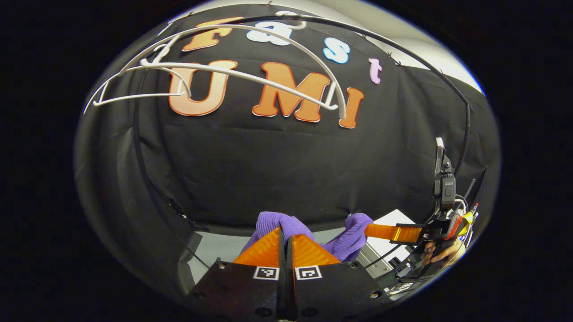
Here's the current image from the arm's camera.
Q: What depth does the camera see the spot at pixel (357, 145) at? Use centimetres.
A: Its depth is about 90.4 cm.
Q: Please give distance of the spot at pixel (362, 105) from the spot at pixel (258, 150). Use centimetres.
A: I'd say 71.9 cm.
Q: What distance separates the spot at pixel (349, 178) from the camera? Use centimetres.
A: Roughly 98.3 cm.
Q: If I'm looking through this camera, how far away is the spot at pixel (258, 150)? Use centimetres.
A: 70.9 cm or so.
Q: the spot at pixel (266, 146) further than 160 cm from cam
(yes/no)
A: No.
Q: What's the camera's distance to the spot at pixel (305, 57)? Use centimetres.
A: 51.9 cm or so.
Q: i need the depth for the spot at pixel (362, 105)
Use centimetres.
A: It's roughly 74.7 cm from the lens.
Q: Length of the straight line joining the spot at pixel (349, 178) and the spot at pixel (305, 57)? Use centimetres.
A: About 93.2 cm, straight-line.
